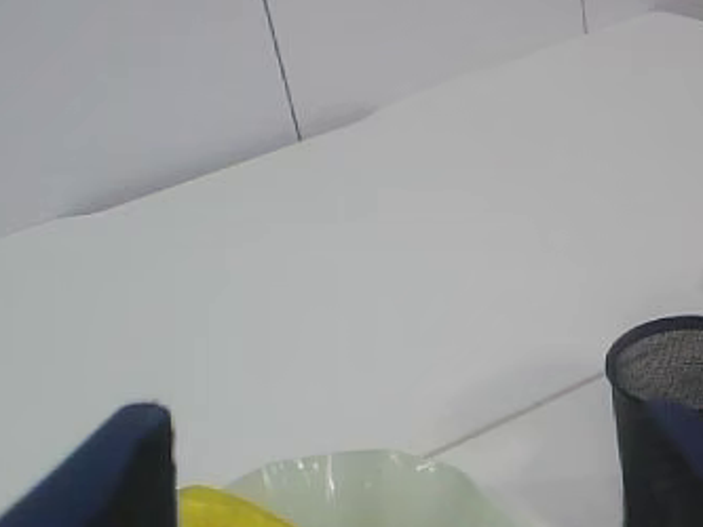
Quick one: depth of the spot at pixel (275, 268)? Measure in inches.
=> ~35.3 inches
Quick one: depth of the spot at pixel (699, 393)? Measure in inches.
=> ~20.0 inches
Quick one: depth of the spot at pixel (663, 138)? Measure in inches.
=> ~38.0 inches
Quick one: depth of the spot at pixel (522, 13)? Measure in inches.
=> ~47.3 inches
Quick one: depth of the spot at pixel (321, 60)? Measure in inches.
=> ~44.4 inches
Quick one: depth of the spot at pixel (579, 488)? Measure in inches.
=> ~23.6 inches
